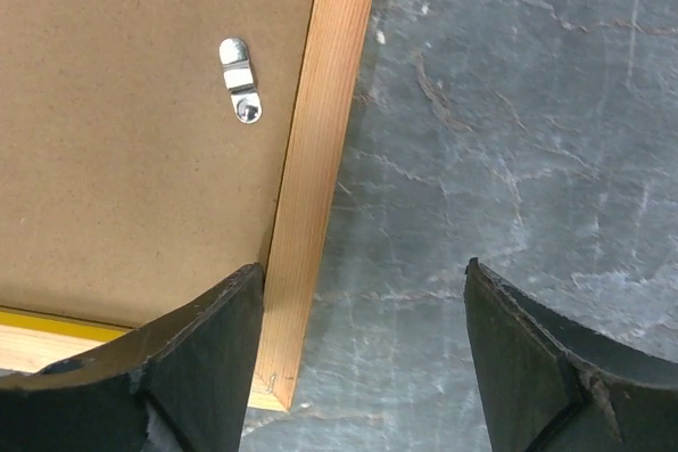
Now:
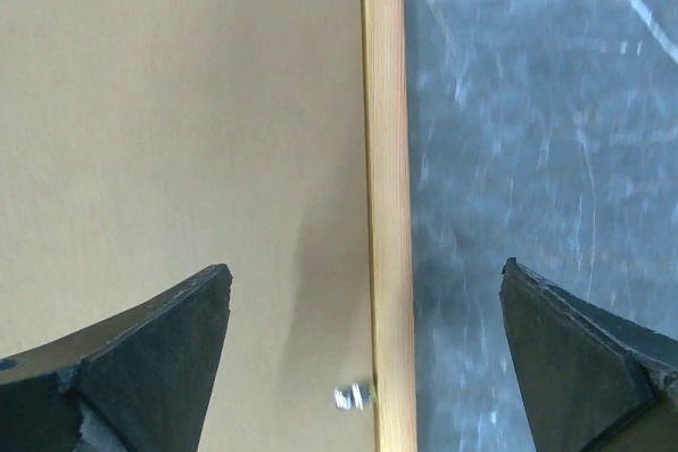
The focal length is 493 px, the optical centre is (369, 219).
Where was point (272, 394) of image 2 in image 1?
hidden
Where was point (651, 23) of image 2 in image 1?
out of view
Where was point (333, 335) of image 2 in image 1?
hidden
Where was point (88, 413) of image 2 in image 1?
on the gripper
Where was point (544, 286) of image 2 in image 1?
on the gripper
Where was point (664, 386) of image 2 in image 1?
on the gripper
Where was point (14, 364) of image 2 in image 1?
on the gripper
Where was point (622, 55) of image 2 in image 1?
out of view
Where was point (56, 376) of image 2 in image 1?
on the gripper
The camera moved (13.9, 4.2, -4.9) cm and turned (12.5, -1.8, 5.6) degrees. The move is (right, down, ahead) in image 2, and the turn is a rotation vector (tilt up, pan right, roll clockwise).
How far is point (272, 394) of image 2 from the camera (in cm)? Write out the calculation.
In image 1: hidden, so can't triangulate
Depth by eye ~ 21.3 cm
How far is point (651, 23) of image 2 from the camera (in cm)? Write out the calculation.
In image 1: out of view, so can't triangulate
Depth by eye ~ 21.7 cm
